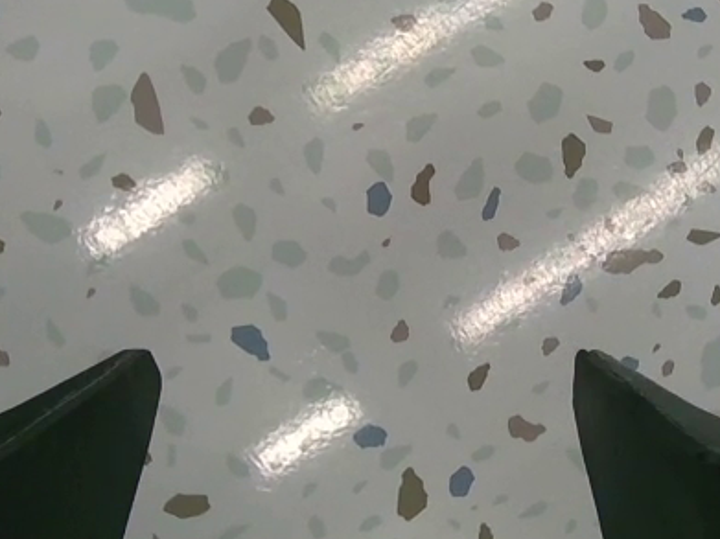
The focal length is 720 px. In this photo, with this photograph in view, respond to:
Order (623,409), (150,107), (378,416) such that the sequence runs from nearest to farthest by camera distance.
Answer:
(623,409) < (150,107) < (378,416)

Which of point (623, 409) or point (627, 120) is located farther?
point (627, 120)

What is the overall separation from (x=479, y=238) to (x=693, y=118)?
12.1cm

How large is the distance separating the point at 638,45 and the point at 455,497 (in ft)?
0.78

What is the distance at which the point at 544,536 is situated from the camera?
36.2cm

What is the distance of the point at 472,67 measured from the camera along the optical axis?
331 mm

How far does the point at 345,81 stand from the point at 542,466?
21.1 centimetres

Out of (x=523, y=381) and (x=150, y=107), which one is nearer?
(x=150, y=107)

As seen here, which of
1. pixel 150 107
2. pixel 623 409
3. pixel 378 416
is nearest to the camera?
pixel 623 409

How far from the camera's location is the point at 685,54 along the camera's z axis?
13.20 inches

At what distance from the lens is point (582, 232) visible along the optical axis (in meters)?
0.34

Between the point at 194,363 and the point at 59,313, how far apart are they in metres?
0.06

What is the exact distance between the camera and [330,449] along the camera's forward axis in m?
0.35

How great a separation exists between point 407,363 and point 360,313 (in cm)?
3.4

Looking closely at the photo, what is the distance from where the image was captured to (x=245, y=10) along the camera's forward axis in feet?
1.06

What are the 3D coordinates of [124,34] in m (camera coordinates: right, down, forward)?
(-0.104, -0.105, 0.320)

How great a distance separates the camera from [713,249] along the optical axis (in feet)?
1.14

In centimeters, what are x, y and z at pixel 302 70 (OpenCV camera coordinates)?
(-2.6, -9.1, 32.7)

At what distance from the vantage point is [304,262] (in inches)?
13.31

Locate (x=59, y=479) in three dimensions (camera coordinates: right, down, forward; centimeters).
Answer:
(-4.4, 3.1, 10.8)

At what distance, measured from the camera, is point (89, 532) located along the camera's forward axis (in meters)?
0.12

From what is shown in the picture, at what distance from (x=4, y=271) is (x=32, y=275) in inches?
0.47

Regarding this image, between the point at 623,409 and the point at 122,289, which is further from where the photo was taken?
the point at 122,289
